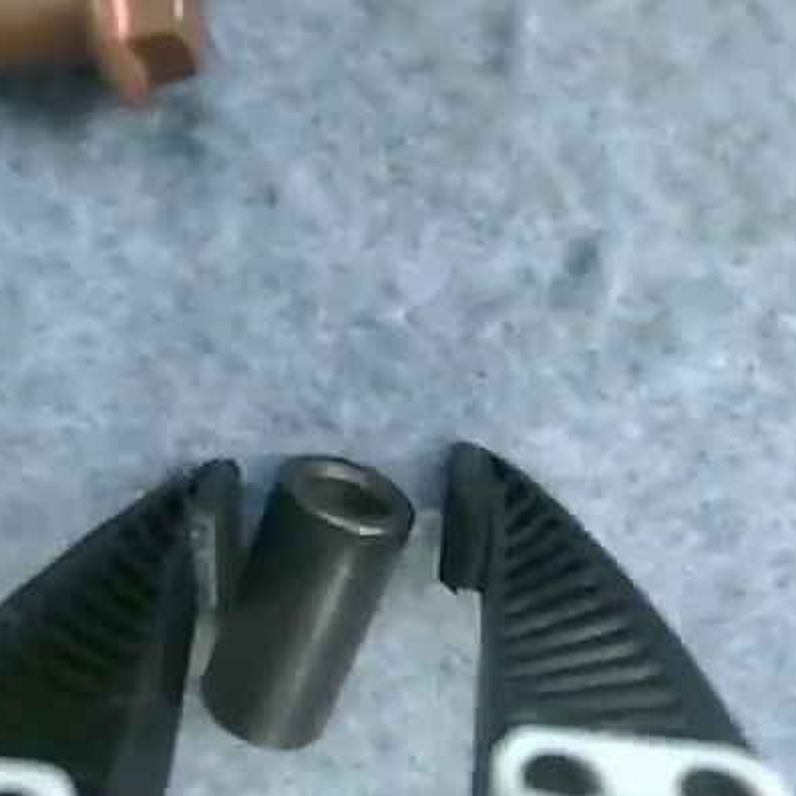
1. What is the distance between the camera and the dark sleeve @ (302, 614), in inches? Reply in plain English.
The depth of the dark sleeve @ (302, 614) is 4.2 in.
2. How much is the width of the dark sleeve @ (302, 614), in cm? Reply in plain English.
Side to side, the width of the dark sleeve @ (302, 614) is about 1.7 cm.
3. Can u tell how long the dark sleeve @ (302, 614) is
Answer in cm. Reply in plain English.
The object referred to as the dark sleeve @ (302, 614) is roughly 3.5 cm long.
